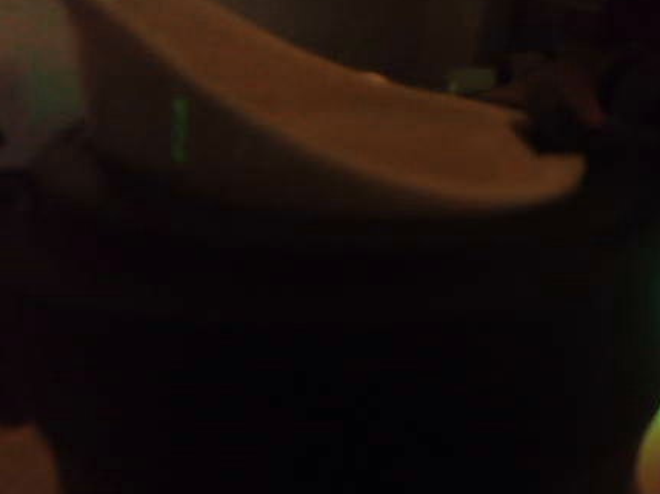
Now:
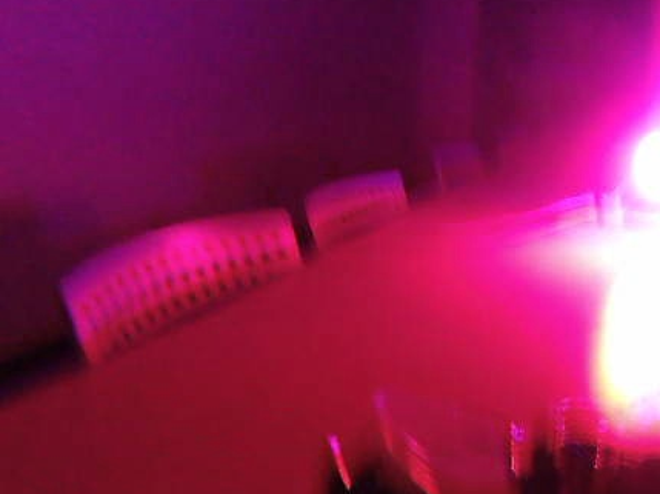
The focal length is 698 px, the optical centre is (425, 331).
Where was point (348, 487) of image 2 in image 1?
moved
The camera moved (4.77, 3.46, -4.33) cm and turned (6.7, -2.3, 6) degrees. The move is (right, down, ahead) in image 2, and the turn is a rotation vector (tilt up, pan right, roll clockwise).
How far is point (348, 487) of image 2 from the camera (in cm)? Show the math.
In image 1: it moved, so can't triangulate
Depth by eye ≈ 21.5 cm
